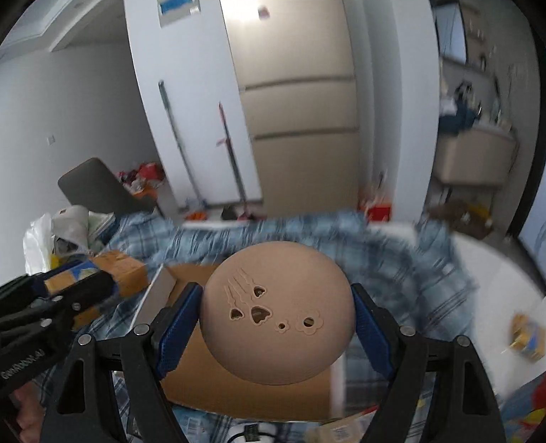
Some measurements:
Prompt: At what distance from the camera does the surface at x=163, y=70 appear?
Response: approximately 117 cm

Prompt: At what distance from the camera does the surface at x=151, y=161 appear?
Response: approximately 299 cm

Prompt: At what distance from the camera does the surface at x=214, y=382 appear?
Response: approximately 18 cm

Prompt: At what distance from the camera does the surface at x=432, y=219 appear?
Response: approximately 135 cm

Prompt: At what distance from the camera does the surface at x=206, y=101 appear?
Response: approximately 133 cm

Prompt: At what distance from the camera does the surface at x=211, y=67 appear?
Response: approximately 117 cm

